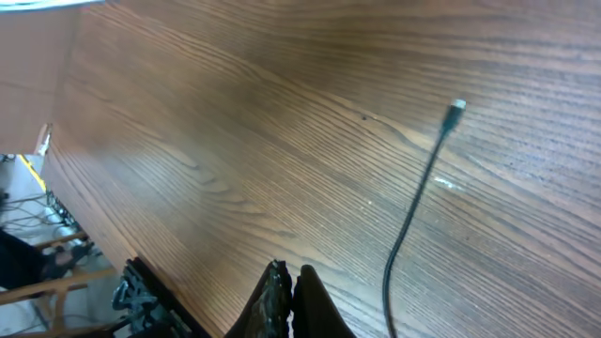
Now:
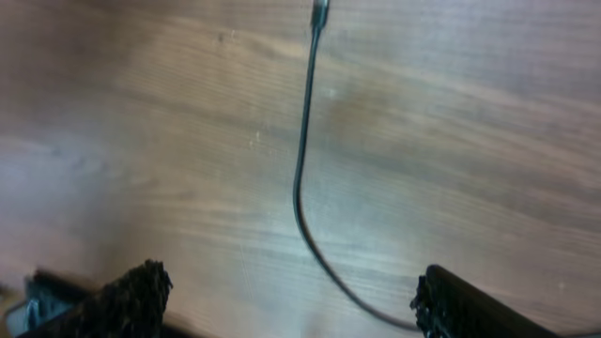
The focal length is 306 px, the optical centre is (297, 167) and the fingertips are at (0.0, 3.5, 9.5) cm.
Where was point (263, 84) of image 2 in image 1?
[388, 162]
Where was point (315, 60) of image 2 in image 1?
[437, 154]
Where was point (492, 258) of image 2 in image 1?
out of view
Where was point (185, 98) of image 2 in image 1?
[317, 154]
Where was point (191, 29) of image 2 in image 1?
[342, 106]
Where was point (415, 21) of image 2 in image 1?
[546, 145]
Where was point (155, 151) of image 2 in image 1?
[274, 189]
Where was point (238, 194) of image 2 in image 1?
[335, 249]
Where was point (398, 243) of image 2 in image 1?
out of view
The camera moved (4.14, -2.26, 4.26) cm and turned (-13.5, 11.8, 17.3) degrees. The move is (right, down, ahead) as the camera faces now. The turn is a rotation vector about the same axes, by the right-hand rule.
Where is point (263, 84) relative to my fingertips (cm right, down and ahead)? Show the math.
Same point in image 1: (388, 162)
Lens distortion: small
Without the rotation = (388, 162) rotated by (13.5, -11.8, -17.3) degrees = (309, 73)
Shift in x = 309 − 263 = 46 px
Pixels from centre = 309 − 297 = 12 px
Depth = (focal length × move right − pixels from centre × move ahead) ÷ shift = (306 × 4.14 − 12 × 4.26) ÷ 46 = (1266.84 − 51.12) ÷ 46 = 1215.72 ÷ 46 = 26.4 cm
Right of the camera = (x − centre x) × depth ÷ focal length = (263 − 297) × 26.4 ÷ 306 = -2.9 cm
Down from the camera = (y − centre y) × depth ÷ focal length = (84 − 167) × 26.4 ÷ 306 = -7.2 cm
From the fingertips = (right, down, depth) − fingertips = (-2.9, -7.2, 26.4) − (0.0, 3.5, 9.5) = (-2.9, -10.7, 16.9) cm
If I closed now, would that point be between the fingertips? no
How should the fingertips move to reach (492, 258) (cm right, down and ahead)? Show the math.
Same point in image 1: out of view, so can't triangulate
Estimated depth ≈ 25.7 cm
Right of the camera ≈ 16.6 cm
Down from the camera ≈ 7.8 cm
From the fingertips = (right, down, depth) − fingertips = (16.6, 7.8, 25.7) − (0.0, 3.5, 9.5) = (16.6, 4.3, 16.2) cm
If I closed now, would that point be between the fingertips? no
